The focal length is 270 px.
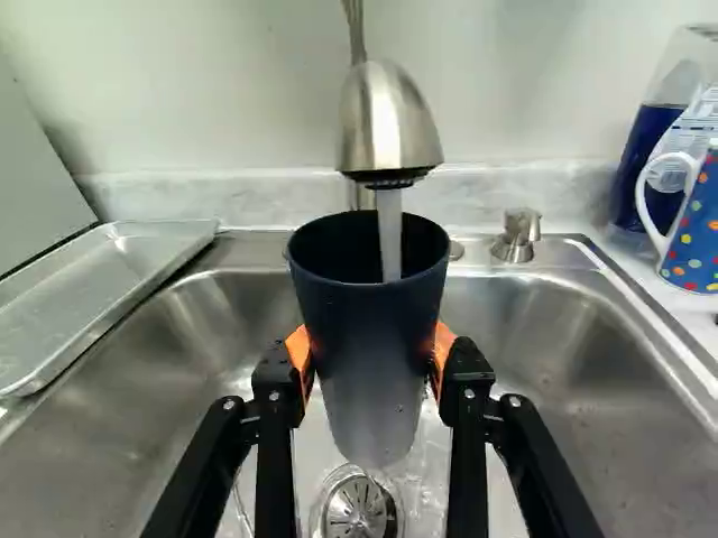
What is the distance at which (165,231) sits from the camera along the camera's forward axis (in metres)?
0.462

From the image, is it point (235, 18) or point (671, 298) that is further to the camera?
point (235, 18)

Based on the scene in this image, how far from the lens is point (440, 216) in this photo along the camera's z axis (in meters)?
0.427

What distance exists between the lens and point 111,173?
1.541ft

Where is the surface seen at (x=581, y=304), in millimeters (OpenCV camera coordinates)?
(240, 27, 301)

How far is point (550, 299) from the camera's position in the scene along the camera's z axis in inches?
12.70

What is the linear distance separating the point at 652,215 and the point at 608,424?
24.8 centimetres

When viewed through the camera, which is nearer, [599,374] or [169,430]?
[599,374]

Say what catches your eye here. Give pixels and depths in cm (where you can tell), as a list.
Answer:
- tray (102,290): 35.8 cm
- faucet (387,122): 11.7 cm
- sink (595,391): 29.4 cm
- soap pump (516,235): 33.7 cm
- cup (371,336)
- blue mug (696,223)

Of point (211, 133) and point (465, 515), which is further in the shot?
point (211, 133)

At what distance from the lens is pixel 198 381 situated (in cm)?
39.4

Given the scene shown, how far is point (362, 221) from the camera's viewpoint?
143 mm

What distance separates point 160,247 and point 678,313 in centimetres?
68.4

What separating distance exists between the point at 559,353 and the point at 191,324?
49.7 cm

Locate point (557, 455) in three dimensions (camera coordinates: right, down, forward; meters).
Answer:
(0.069, 0.065, 0.097)

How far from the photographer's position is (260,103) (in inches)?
15.27

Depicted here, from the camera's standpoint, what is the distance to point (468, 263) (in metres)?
0.349

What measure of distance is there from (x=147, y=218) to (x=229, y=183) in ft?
0.620
